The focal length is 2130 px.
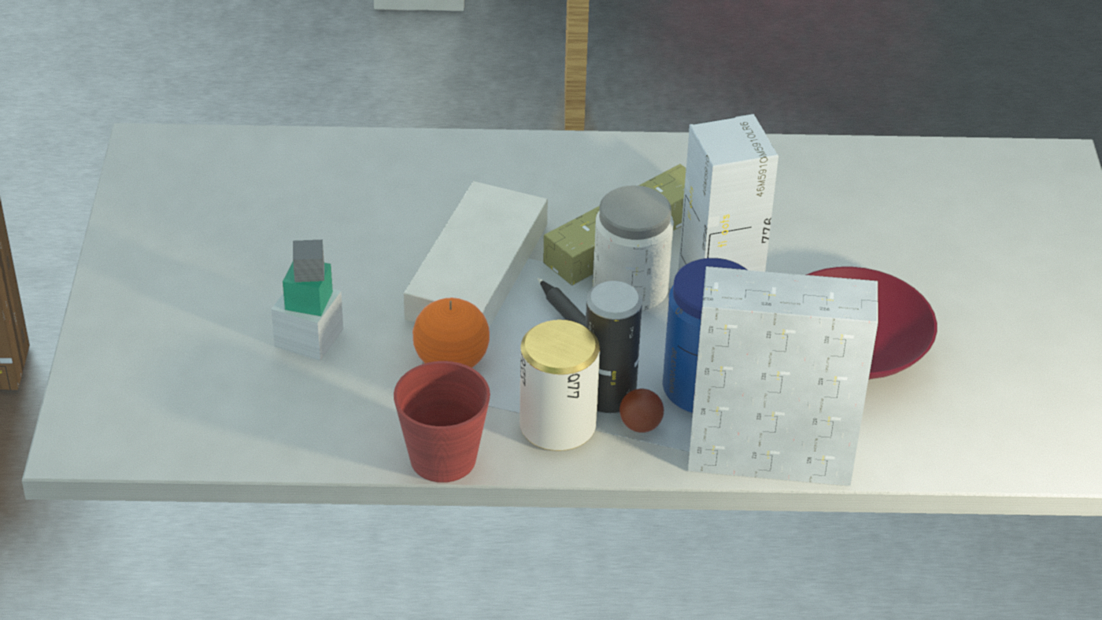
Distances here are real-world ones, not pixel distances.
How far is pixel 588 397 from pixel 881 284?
371 millimetres

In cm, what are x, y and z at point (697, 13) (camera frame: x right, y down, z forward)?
(27.9, -56.7, 407.5)

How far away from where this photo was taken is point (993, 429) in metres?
2.08

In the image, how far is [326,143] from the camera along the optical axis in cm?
239.4

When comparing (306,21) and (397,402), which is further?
(306,21)

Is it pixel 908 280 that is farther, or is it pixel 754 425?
pixel 908 280

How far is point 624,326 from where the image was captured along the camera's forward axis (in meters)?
2.00

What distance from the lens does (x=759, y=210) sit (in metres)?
2.11

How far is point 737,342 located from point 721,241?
0.23m

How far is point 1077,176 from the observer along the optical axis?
2.38 meters

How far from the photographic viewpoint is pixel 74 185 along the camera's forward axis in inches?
143.85

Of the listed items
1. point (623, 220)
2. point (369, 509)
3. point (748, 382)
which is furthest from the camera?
point (369, 509)

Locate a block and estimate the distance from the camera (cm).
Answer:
(308,260), 206.8 cm

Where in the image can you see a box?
[728, 193]

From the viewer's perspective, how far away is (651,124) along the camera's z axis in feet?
12.51

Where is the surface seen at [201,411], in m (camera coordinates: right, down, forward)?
(-0.340, 0.099, 2.076)

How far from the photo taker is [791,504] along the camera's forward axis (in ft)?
6.64

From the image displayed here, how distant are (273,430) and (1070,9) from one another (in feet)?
8.24

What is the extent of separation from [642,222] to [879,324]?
0.27m
